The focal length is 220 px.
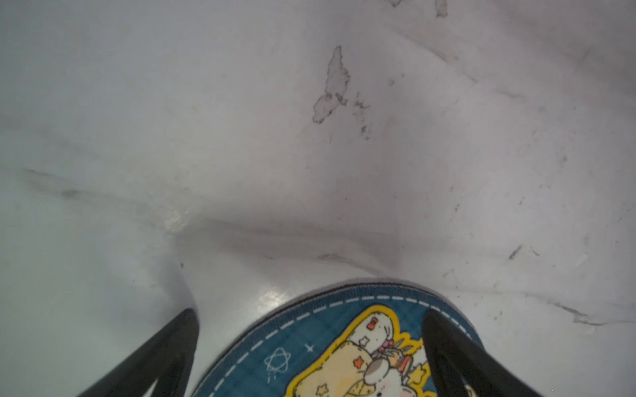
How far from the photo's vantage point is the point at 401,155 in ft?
0.314

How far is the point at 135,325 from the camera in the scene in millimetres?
88

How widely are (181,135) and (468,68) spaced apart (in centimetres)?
11.7

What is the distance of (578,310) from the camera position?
5.47 inches

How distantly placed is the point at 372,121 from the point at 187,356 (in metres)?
0.113

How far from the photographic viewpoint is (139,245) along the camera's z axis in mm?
83

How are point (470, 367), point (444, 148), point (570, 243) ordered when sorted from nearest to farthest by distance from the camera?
point (470, 367) < point (444, 148) < point (570, 243)

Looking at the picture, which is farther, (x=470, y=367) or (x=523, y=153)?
(x=523, y=153)

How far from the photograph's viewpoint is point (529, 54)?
9.7 centimetres

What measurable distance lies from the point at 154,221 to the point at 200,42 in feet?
0.202

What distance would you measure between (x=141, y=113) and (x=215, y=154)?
26mm

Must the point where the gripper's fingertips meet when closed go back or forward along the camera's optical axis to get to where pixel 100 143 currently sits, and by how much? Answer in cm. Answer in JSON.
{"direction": "back", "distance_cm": 2.0}

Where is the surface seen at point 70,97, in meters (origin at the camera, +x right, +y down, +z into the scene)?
(-0.079, -0.030, 0.072)

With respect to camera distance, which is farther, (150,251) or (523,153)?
(523,153)

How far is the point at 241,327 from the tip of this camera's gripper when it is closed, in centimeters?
3.2

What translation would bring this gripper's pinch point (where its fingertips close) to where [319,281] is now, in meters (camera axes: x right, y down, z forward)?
(0.002, -0.015, 0.004)

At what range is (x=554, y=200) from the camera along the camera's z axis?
117mm

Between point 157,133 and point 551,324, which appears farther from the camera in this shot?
point 551,324

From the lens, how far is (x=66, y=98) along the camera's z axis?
0.235 ft

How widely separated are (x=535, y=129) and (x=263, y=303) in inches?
5.81

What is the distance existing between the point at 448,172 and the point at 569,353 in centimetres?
15.8

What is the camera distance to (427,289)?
0.368 ft

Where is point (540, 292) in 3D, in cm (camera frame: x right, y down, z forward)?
(13.1, 5.3, 12.9)

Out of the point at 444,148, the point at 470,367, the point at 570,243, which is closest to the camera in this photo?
the point at 470,367

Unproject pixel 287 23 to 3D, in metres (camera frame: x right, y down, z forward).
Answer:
(-0.009, -0.057, 0.079)

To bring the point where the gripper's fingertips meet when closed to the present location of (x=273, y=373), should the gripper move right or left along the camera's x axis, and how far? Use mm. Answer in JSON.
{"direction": "left", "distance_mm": 19}

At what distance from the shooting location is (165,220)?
0.083m
